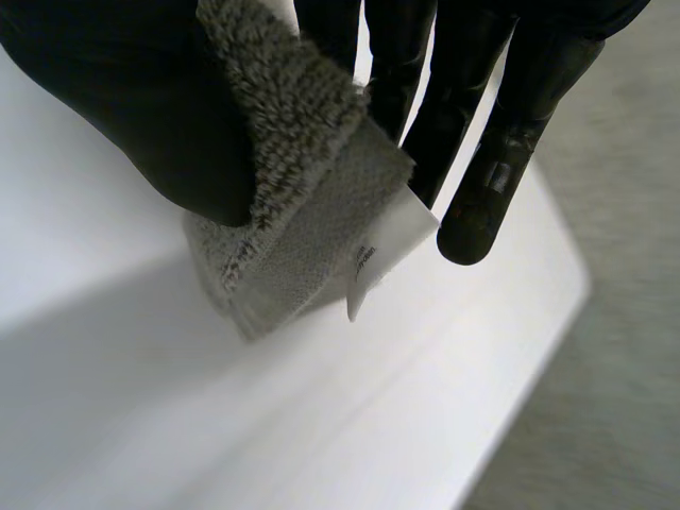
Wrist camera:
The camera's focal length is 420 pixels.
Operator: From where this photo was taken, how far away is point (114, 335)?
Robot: about 245 millimeters
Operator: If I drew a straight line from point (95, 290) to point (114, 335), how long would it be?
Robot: about 29 millimeters
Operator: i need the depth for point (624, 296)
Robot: about 673 millimeters
